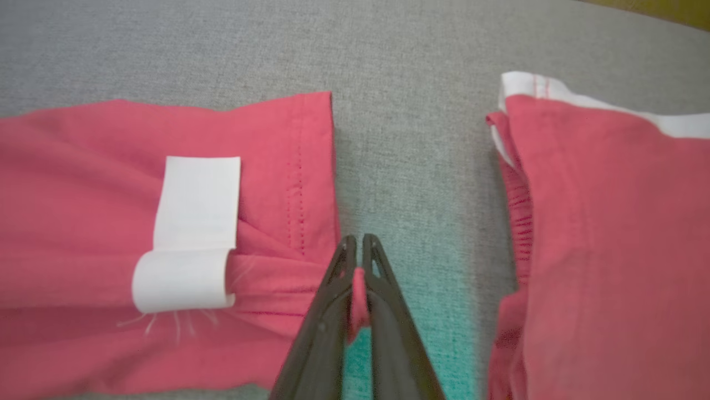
What's the camera depth reading for the white label at pixel x=194, y=222? -> 0.091 meters
Please work out how wide the white label at pixel x=194, y=222 is. -> 0.027 meters
